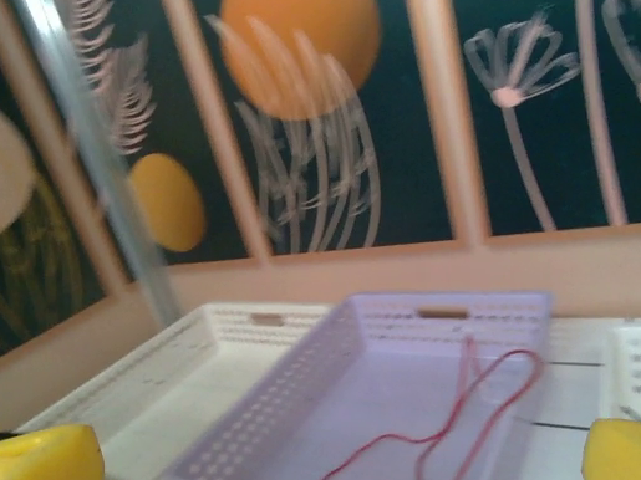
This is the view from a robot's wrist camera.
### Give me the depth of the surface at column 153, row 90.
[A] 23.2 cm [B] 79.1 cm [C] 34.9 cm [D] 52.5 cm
B

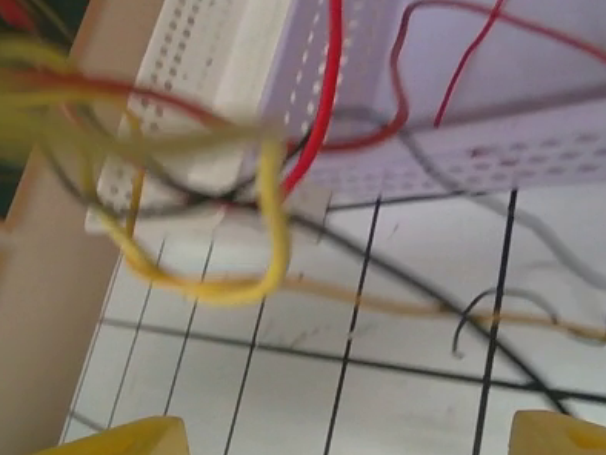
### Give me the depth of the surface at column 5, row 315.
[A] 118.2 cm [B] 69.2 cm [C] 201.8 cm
B

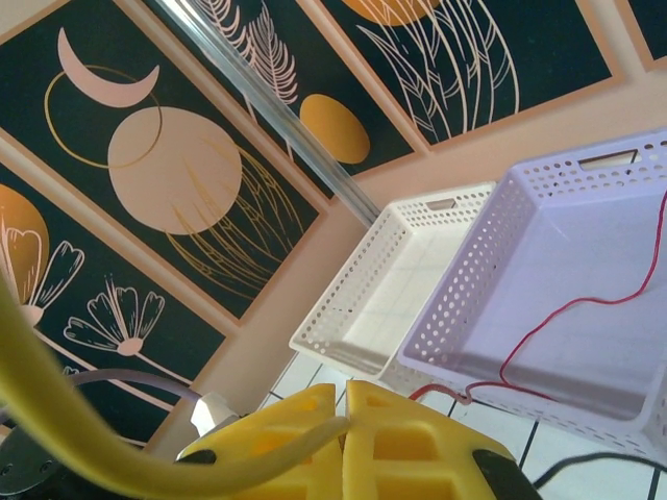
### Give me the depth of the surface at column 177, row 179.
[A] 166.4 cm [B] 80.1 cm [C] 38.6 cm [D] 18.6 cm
B

